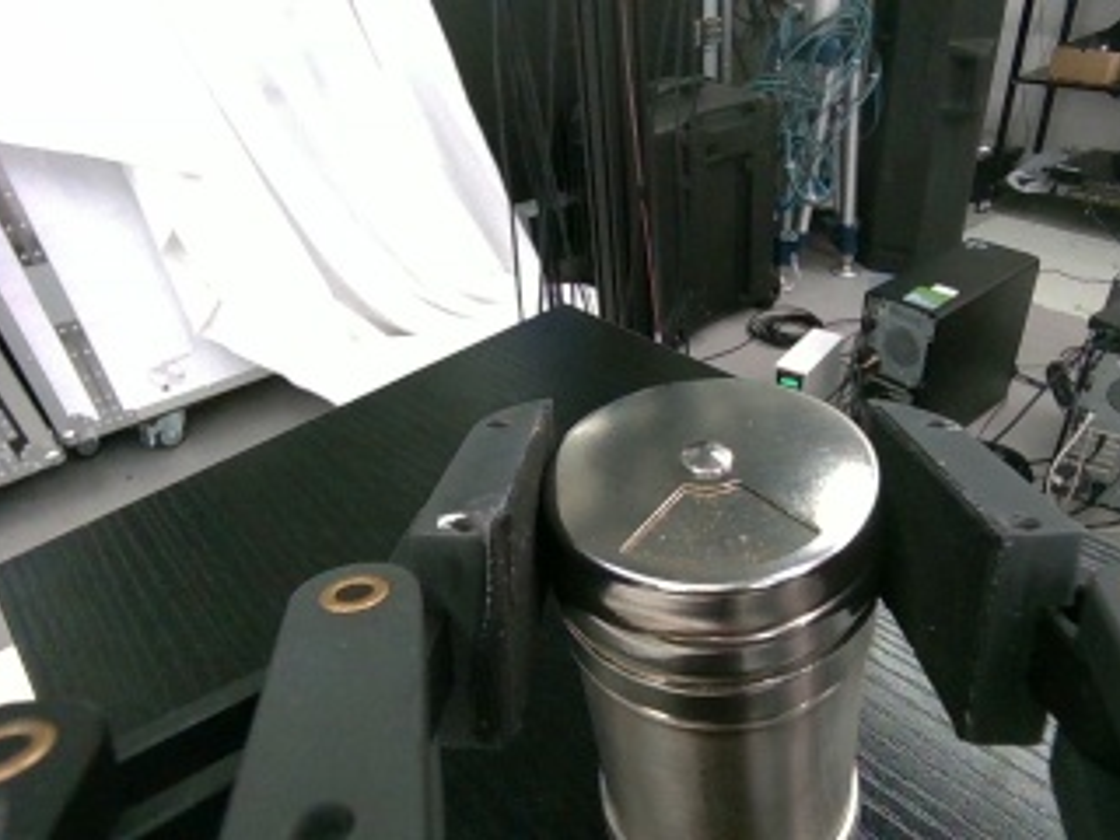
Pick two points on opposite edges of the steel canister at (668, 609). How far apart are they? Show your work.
Real size ~ 3.4 cm
Edge pixels: (558, 609), (873, 609)
Apparent size = 873 - 558 = 315 px
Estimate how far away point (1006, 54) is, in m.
2.62
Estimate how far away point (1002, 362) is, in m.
1.68
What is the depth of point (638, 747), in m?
0.08
